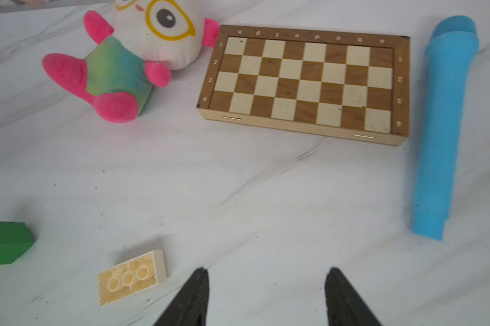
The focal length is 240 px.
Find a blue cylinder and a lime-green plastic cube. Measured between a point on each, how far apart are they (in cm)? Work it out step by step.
Blue cylinder: pixel (452, 48), depth ≈ 25.5 cm
Lime-green plastic cube: pixel (1, 239), depth ≈ 26.1 cm
Gap in the image plane ≈ 52.5 cm
Depth gap = 26.1 − 25.5 = 0.6 cm
Straight-line distance = √(gap in the image plane² + depth gap²) = √(52.5² + 0.6²) = 52.5 cm
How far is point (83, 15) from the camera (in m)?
0.407
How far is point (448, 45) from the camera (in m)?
0.257
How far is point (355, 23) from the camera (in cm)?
33.3
